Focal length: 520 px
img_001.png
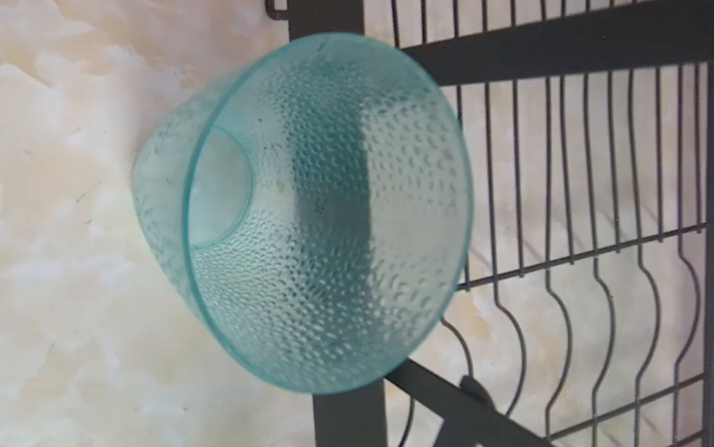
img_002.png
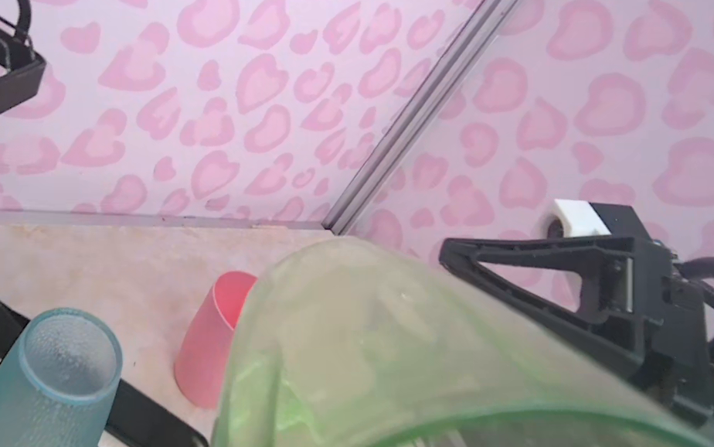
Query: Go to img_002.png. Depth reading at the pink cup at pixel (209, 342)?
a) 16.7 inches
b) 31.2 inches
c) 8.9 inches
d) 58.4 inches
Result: a
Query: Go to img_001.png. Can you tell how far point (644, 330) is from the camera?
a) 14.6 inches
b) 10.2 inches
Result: a
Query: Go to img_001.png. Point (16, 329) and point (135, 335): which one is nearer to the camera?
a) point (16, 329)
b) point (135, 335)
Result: a
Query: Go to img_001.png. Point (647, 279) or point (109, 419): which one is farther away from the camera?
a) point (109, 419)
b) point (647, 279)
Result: b
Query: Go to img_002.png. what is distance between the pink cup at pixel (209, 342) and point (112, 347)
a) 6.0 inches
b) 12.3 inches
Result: a
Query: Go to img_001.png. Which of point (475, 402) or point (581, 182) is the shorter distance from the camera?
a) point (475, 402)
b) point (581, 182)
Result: a
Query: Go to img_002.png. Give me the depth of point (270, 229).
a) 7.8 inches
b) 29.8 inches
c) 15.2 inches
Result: b
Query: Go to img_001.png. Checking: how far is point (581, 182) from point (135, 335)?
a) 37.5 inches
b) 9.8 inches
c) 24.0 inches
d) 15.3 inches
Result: b
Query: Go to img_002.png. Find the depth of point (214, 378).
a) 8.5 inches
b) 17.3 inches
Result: b
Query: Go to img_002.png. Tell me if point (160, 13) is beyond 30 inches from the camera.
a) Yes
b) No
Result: b
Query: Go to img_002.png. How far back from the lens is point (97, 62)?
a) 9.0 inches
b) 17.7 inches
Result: b
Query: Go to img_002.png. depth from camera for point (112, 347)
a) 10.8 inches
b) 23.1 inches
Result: a
